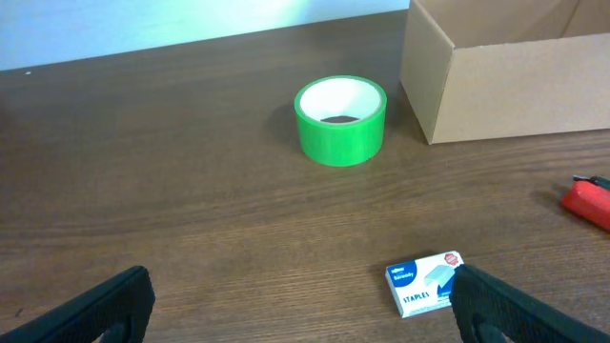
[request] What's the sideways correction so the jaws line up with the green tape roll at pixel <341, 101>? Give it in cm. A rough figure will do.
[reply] 4 centimeters right
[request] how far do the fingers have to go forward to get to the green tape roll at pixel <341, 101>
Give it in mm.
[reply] around 277 millimeters
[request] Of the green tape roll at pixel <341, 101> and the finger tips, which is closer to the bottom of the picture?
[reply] the finger tips
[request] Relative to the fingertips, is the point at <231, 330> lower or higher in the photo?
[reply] lower
